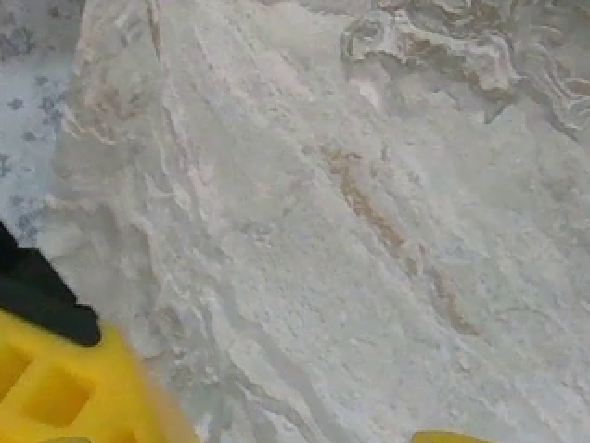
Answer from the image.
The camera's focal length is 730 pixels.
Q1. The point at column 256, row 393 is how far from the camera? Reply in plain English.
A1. The camera sees the point at column 256, row 393 at a depth of 405 mm.

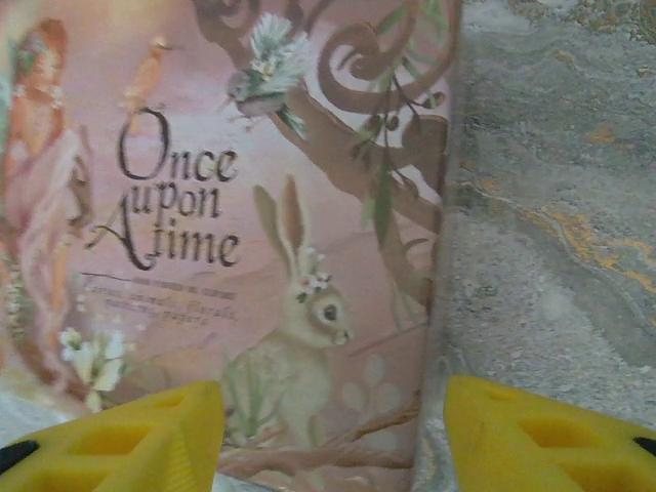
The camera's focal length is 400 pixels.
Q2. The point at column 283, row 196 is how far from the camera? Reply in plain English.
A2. The camera sees the point at column 283, row 196 at a depth of 125 mm.

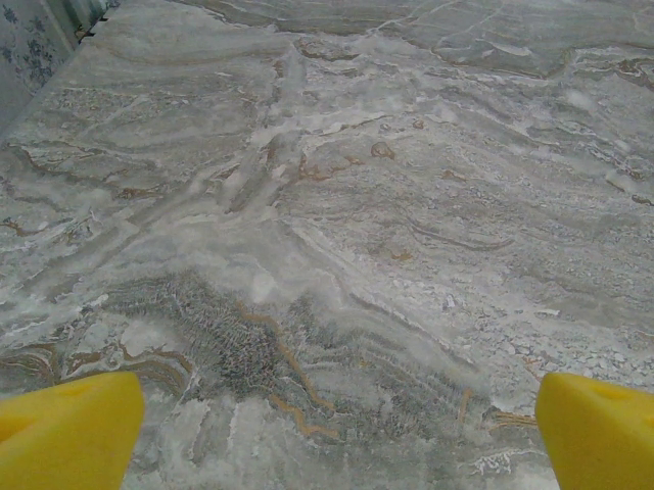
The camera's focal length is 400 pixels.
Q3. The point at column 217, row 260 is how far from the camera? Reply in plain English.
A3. The camera sees the point at column 217, row 260 at a depth of 191 mm.

